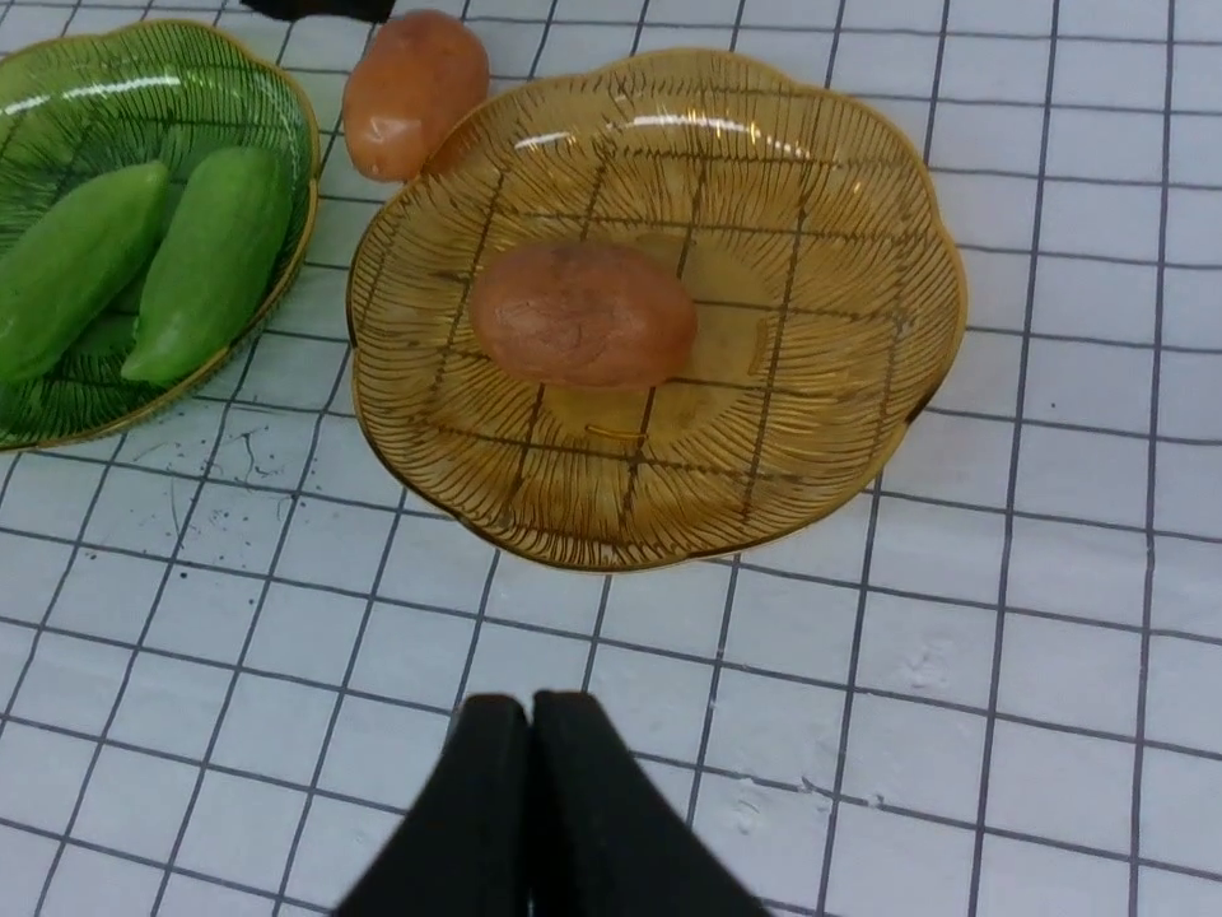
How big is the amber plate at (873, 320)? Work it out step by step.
Physical span ≈ 24.8 cm
Edges: (351, 390), (950, 235)
Span in the image = √((950 − 351)² + (390 − 235)²) = 619 px
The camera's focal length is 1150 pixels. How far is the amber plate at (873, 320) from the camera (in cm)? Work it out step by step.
Depth = focal length × physical span / span in the image = 1150 × 24.8 / 619 = 46.1 cm
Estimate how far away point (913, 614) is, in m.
0.43
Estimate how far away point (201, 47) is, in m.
0.59
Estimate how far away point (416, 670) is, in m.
0.47
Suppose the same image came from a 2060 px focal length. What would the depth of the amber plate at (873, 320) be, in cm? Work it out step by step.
Depth = focal length × physical span / span in the image = 2060 × 24.8 / 619 = 82.5 cm
